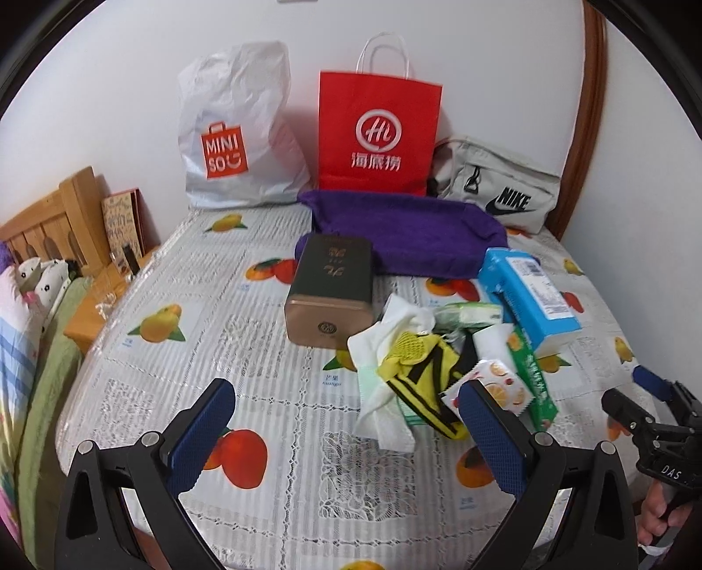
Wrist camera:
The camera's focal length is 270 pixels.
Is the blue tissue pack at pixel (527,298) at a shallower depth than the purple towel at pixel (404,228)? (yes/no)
yes
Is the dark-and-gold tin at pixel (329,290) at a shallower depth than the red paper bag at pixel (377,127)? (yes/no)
yes
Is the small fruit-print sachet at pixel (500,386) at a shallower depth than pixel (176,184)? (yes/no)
yes
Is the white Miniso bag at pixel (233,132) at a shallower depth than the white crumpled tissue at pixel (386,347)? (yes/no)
no
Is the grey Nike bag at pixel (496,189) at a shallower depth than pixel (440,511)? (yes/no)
no
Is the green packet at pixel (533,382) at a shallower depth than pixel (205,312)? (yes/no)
yes
